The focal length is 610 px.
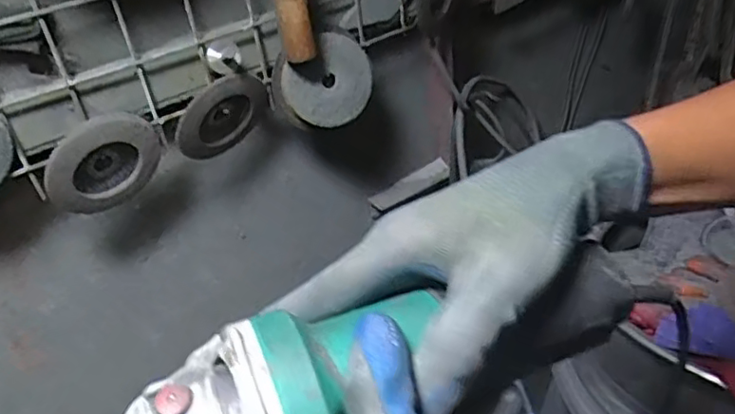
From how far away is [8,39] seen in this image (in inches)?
17.45

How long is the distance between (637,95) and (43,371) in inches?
41.50

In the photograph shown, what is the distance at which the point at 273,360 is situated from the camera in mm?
259

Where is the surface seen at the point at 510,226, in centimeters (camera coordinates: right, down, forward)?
(6.5, 0.9, 27.7)

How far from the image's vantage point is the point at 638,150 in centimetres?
30.3

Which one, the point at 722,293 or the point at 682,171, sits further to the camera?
the point at 722,293

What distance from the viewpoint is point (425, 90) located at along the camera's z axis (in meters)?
0.742

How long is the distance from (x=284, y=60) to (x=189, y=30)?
0.281ft

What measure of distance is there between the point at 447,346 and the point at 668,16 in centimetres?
96.9

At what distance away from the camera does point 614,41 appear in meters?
0.991

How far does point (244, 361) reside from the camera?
257 millimetres

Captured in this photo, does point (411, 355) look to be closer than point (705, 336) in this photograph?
Yes

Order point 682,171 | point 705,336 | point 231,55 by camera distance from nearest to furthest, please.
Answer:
point 682,171, point 231,55, point 705,336

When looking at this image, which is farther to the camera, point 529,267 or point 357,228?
point 357,228

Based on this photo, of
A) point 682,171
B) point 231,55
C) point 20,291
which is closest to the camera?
point 682,171

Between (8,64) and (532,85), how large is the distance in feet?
2.455

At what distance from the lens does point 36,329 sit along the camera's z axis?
0.596 meters

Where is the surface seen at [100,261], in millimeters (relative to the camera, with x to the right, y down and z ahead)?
(-268, 55, 609)

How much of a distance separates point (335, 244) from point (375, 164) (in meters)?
0.140

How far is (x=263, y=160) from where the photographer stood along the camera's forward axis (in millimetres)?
660

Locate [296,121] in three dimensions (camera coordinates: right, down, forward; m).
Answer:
(-0.069, -0.083, 0.591)

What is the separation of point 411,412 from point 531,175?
0.422 ft

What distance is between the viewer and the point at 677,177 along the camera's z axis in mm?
314
